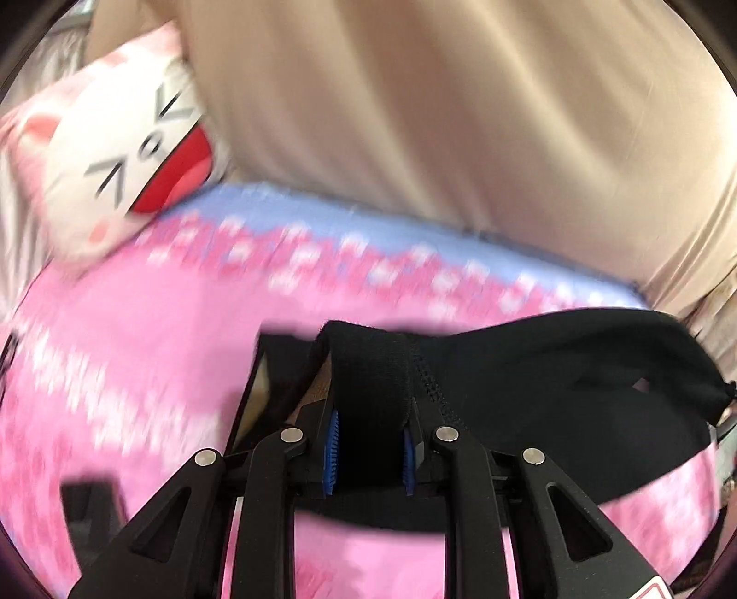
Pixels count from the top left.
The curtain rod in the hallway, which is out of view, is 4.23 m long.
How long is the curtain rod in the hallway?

4.23 m

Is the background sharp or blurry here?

Rather blurry

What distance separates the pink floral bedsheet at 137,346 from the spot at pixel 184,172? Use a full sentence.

distance from the pink floral bedsheet at 137,346 to the spot at pixel 184,172 is roughly 29.5 cm

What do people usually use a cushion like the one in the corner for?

It is normally used for resting or leaning on comfortably.

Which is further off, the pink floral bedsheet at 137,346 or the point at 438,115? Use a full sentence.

Looking at the pink floral bedsheet at 137,346 and the point at 438,115, the one further back is the point at 438,115.

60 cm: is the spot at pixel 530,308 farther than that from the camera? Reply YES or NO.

NO

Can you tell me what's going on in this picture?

A black two-jawed gripper is at a dark piece of clothing lying on a pink floral sheet, with a cartoon-face cushion and beige fabric behind it.

